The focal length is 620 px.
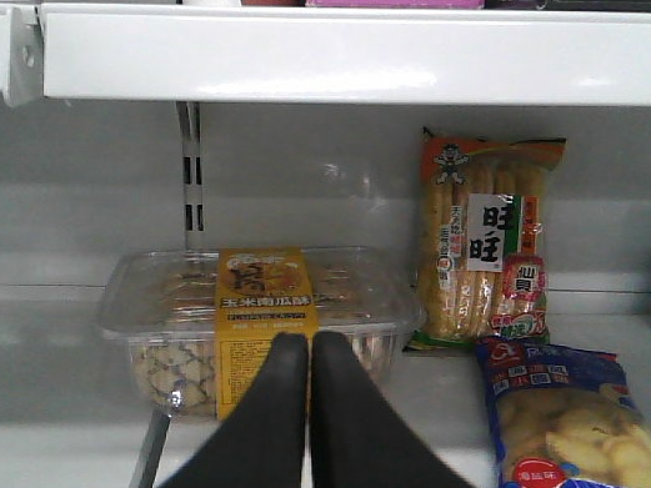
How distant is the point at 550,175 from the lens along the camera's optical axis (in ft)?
1.94

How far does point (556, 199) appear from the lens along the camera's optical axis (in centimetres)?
63.9

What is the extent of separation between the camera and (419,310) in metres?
0.47

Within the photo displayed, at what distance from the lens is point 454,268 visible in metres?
0.57

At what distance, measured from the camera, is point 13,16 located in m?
0.23

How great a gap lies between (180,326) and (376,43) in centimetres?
28.7

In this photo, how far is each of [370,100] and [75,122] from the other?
460mm

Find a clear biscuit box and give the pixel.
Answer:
(259, 318)

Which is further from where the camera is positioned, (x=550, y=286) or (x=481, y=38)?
(x=550, y=286)

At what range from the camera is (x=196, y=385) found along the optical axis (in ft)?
1.50

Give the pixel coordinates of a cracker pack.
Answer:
(490, 237)

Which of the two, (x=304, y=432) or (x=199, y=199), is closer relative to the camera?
(x=304, y=432)

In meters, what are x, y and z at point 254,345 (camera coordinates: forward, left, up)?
(0.435, 0.050, -0.071)

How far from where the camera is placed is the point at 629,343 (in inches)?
24.33

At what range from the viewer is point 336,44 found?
0.21 meters

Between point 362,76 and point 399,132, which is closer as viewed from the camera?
point 362,76

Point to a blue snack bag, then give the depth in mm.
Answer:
(571, 431), 426 mm

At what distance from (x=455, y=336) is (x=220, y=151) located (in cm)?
28.6

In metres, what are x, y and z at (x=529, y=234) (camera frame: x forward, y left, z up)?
(0.574, -0.186, 0.009)

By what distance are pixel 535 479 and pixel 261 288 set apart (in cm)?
22.6
